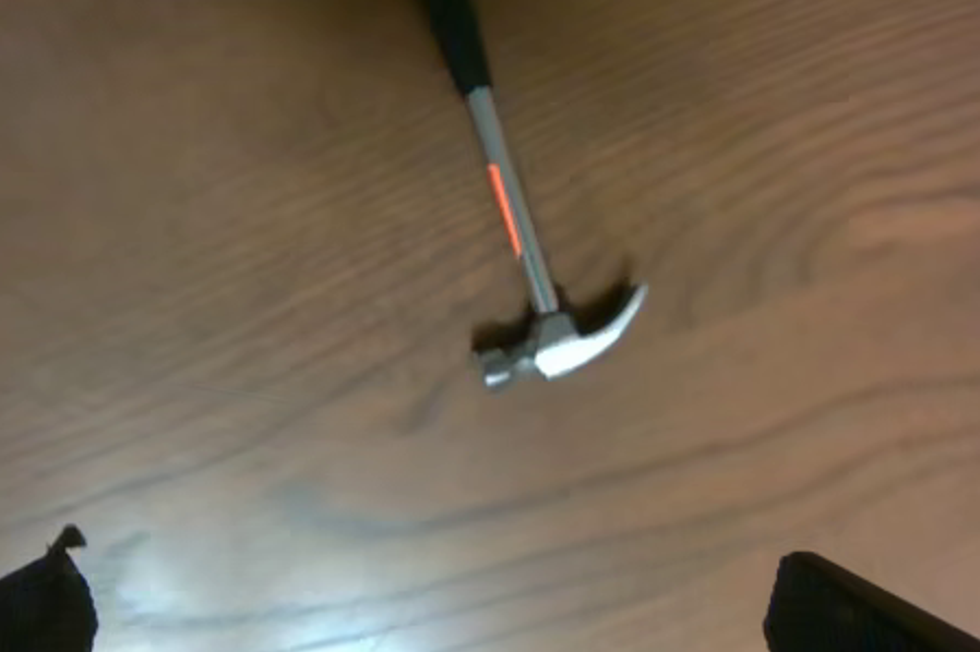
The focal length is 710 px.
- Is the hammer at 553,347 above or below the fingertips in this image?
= Above.
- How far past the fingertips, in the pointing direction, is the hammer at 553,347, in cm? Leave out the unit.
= 15.3
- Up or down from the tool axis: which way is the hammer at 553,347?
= down
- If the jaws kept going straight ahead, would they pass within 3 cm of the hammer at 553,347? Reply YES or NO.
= NO.
